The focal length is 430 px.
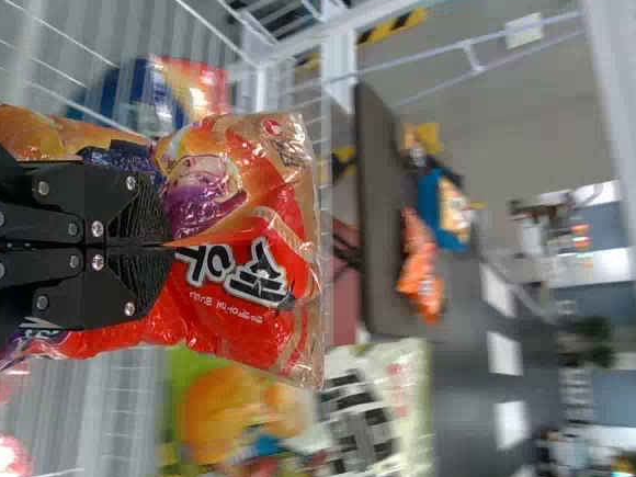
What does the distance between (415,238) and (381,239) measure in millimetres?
166

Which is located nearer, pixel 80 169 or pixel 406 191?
pixel 80 169

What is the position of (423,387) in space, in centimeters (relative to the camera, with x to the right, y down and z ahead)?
(9.1, 12.9, 37.0)

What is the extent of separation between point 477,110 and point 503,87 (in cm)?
13.3

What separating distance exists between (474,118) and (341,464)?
1665 millimetres

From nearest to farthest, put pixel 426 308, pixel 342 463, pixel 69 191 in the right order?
pixel 69 191
pixel 342 463
pixel 426 308

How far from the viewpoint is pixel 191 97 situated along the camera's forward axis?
468mm

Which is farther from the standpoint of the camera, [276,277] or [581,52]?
[581,52]

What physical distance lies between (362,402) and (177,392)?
0.147m

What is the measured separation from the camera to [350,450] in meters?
0.319

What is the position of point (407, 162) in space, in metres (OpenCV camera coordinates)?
(0.314, -0.267, 1.525)

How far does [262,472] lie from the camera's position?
30.9 centimetres

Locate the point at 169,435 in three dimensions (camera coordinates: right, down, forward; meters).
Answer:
(-0.117, 0.156, 0.335)

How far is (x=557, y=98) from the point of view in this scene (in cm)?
155.2

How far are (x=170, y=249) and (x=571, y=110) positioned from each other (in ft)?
5.855

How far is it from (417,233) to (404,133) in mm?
371

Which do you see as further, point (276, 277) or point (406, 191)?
point (406, 191)

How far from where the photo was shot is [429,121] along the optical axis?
180.0 centimetres

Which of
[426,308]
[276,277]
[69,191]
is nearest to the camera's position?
[69,191]

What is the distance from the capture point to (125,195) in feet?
0.462

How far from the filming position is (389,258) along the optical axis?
127.7 centimetres

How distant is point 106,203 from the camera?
13.2 centimetres

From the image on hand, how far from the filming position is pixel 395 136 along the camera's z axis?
1.482m
